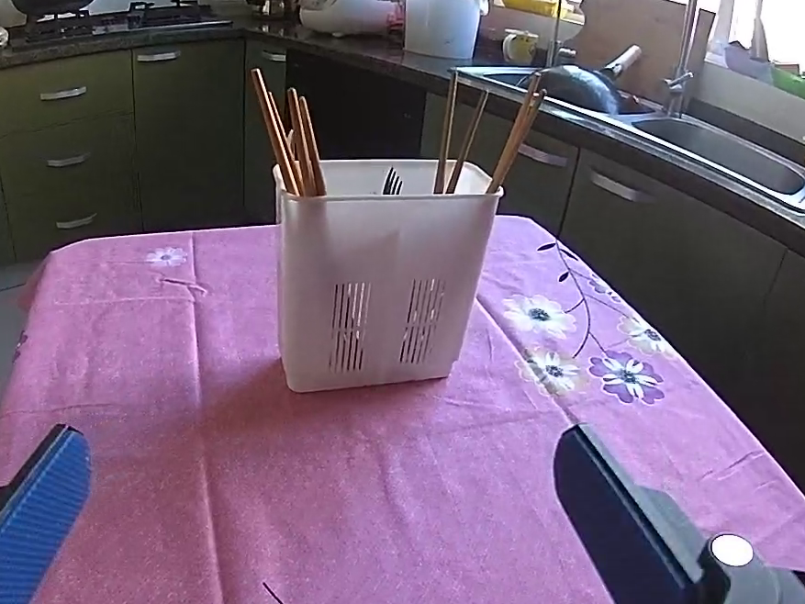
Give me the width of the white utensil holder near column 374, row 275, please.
137 mm
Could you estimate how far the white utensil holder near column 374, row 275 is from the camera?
362 mm
